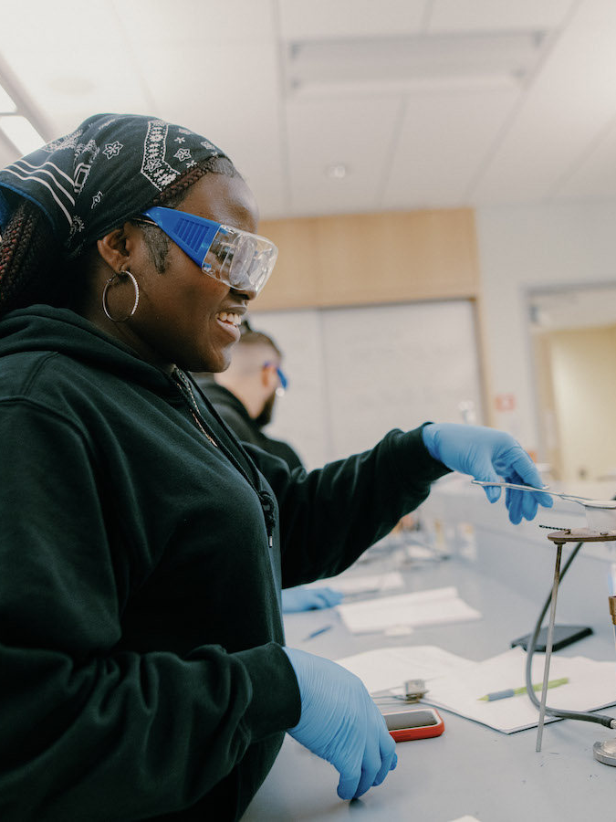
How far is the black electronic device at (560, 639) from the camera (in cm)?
128.6
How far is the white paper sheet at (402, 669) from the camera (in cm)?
123.8
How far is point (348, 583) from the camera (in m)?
2.180
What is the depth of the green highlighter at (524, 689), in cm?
103.4
